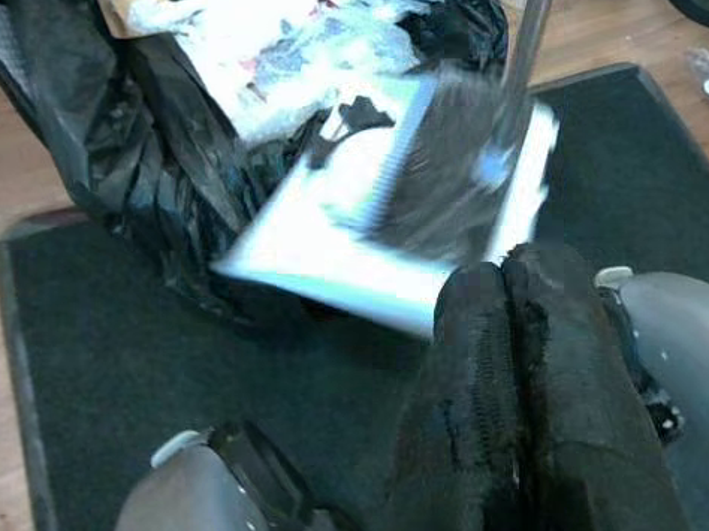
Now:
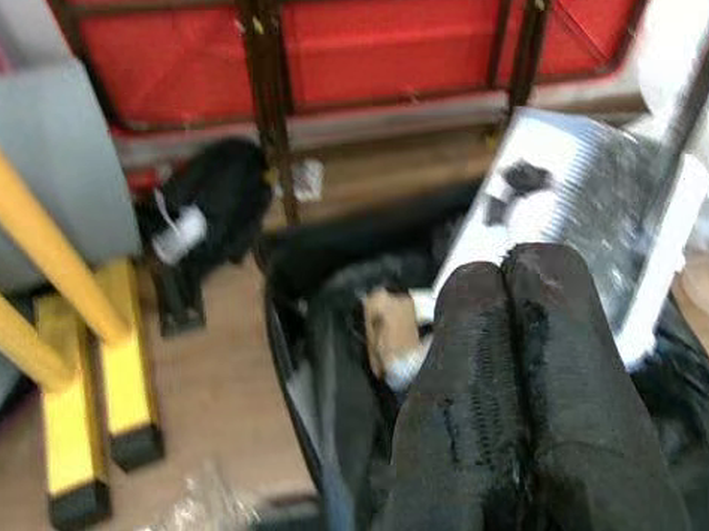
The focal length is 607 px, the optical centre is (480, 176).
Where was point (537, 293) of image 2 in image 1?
on the gripper
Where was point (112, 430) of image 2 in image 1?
out of view
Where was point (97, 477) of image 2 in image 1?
out of view
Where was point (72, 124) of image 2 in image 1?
out of view
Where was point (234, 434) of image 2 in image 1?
out of view
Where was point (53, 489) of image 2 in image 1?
out of view
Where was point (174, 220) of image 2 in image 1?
out of view
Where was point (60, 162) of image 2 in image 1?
out of view
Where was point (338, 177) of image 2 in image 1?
out of view
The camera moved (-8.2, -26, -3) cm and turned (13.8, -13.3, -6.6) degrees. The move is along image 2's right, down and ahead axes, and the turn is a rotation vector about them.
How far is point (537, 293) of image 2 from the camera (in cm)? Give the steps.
Same point in image 1: it moves with the camera, so can't triangulate
Depth ~ 7.8 cm
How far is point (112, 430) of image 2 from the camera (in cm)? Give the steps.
Same point in image 1: out of view, so can't triangulate
Depth ~ 78.2 cm
